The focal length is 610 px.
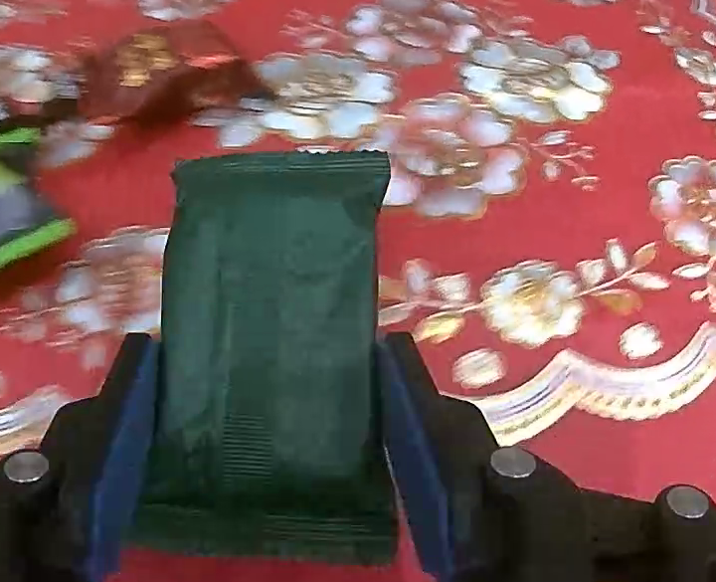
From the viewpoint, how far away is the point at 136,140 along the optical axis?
0.711ft

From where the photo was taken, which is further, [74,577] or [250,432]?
[250,432]

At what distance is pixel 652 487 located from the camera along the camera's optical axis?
150mm

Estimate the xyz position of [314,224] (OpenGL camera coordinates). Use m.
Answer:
(-0.009, 0.014, -0.133)

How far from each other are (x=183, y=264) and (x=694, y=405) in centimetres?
14.8

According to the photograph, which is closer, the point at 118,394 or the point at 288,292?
the point at 118,394

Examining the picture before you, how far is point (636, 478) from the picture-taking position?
15.2 cm

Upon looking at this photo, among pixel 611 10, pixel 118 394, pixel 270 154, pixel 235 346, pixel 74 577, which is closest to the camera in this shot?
pixel 74 577

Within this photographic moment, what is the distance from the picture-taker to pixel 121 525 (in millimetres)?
81

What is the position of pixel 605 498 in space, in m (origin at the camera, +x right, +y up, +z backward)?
(0.037, -0.032, -0.082)

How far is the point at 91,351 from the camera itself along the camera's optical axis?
172mm

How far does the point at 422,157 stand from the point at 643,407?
0.112 meters

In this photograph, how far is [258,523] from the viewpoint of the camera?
0.109m

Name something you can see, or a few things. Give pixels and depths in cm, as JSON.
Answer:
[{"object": "dark green packet", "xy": [271, 262], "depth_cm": 12.7}]

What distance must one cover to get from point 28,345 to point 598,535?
167mm

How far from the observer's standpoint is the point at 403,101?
225 mm

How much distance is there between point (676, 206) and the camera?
19.7cm

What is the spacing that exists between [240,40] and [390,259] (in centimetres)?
13.0
